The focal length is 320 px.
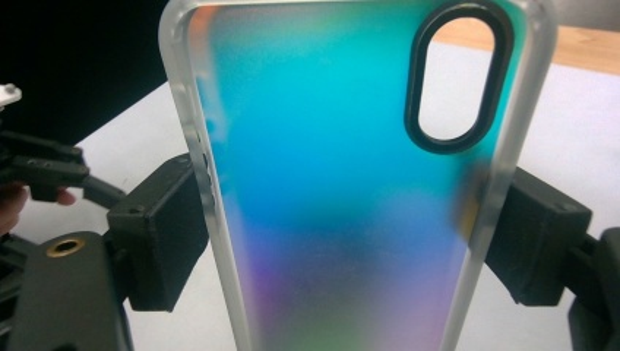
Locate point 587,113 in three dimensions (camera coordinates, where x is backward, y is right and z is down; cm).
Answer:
(-25.9, 22.9, -5.2)

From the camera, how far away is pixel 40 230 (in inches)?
14.45

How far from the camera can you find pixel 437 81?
0.335 metres

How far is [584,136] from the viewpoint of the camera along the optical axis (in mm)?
247

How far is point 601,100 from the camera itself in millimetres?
263

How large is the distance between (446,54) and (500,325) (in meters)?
0.288

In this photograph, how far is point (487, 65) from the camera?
329 mm

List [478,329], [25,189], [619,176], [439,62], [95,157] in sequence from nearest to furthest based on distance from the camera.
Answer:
1. [478,329]
2. [619,176]
3. [25,189]
4. [439,62]
5. [95,157]

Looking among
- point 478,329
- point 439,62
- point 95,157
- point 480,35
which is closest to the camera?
point 478,329

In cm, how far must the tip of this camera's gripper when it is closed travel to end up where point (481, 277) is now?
15.3

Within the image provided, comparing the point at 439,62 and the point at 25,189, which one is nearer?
the point at 25,189

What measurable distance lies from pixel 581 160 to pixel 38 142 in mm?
426

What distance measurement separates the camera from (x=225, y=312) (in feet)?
0.794

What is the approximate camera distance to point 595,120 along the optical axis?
25.3cm

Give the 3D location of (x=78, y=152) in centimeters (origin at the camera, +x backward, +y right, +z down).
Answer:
(-27.0, -19.8, -2.0)

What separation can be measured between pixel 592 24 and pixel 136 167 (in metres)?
0.564

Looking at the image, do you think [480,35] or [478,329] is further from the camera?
[480,35]

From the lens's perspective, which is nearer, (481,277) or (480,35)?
(481,277)

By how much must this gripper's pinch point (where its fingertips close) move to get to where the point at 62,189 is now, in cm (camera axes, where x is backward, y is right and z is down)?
(-15.2, -21.6, 0.3)

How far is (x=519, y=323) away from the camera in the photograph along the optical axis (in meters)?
0.185

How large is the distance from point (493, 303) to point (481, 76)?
0.747 feet

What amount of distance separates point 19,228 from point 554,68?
613 mm

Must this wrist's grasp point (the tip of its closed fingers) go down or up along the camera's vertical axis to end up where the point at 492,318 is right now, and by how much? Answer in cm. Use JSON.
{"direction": "down", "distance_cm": 7.8}

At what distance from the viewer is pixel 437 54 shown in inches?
14.31

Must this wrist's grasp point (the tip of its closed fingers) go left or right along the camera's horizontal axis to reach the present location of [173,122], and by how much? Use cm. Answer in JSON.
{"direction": "left", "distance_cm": 19.4}

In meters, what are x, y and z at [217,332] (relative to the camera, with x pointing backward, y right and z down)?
(-0.234, -0.068, 0.116)

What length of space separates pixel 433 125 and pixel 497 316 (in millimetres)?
172
